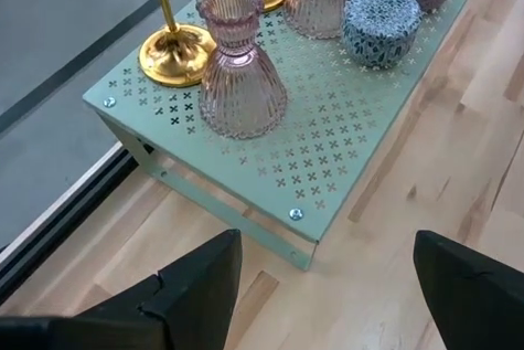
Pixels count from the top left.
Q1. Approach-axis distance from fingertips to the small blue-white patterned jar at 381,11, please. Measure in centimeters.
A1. 21 centimeters

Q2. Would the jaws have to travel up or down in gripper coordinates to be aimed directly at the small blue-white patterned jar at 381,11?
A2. up

